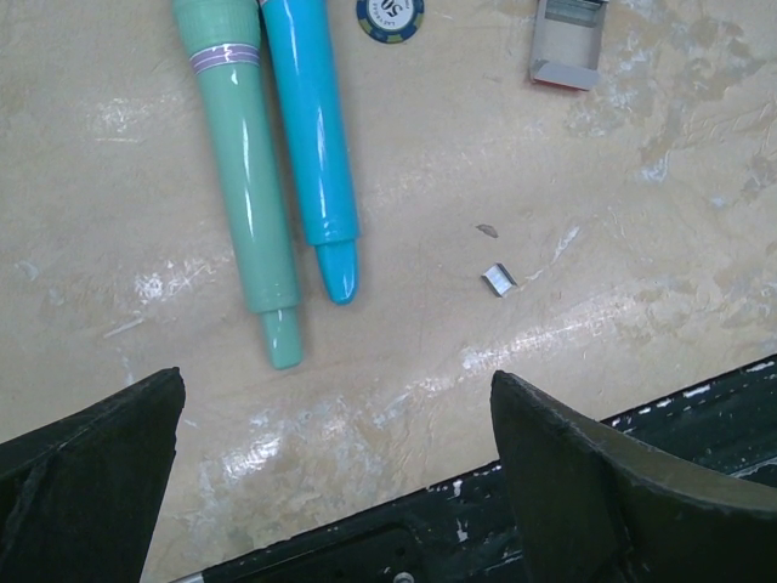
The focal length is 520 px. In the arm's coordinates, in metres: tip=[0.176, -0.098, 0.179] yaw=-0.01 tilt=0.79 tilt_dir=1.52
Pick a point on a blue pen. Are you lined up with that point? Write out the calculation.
Blue pen: pixel (298, 29)
Going straight down, the gripper lands at: (336, 322)
Gap right in the image ≈ -0.022 m
Gap up in the image ≈ 0.158 m
Image right, in the arm's axes = (cos(yaw), sin(yaw)) = (cos(-0.01), sin(-0.01)) = (1.000, -0.010)
Image up, in the arm's axes = (-sin(yaw), cos(yaw)) = (0.010, 1.000)
Move = gap right × image right + gap up × image up = -0.022 × (1.000, -0.010) + 0.158 × (0.010, 1.000) = (-0.020, 0.158) m
Goal = tip + move = (0.176, -0.098) + (-0.020, 0.158) = (0.156, 0.060) m
Length of the move = √((-0.020)² + 0.158²) = 0.159 m
Lined up (within 0.02 m)? 0.159 ≥ 0.02, so no
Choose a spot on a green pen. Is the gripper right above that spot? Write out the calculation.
Green pen: pixel (233, 112)
Going straight down, the gripper lands at: (336, 322)
Gap right in the image ≈ -0.054 m
Gap up in the image ≈ 0.113 m
Image right, in the arm's axes = (cos(yaw), sin(yaw)) = (cos(-0.01), sin(-0.01)) = (1.000, -0.010)
Image up, in the arm's axes = (-sin(yaw), cos(yaw)) = (0.010, 1.000)
Move = gap right × image right + gap up × image up = -0.054 × (1.000, -0.010) + 0.113 × (0.010, 1.000) = (-0.053, 0.114) m
Goal = tip + move = (0.176, -0.098) + (-0.053, 0.114) = (0.123, 0.016) m
Length of the move = √((-0.053)² + 0.114²) = 0.126 m
Lined up (within 0.02 m)? 0.126 ≥ 0.02, so no
